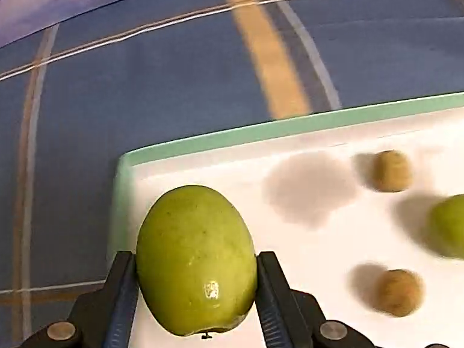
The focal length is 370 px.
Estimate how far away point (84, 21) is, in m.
0.36
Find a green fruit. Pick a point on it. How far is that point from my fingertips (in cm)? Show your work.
Where the fingertips would meet: at (195, 267), depth ~ 12.9 cm
Green fruit: at (195, 248), depth ~ 10.1 cm
Ahead = object depth - fingertip depth = 10.1 - 12.9 = -2.8 cm
Right of the fingertips ~ 0.0 cm
Down from the fingertips ~ -1.4 cm
Total distance = sqrt(ahead**2 + right**2 + down**2) = sqrt((-2.8)**2 + 0.0**2 + (-1.4)**2) = 3.1 cm
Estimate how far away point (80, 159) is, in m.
0.27
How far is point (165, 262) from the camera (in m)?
0.10
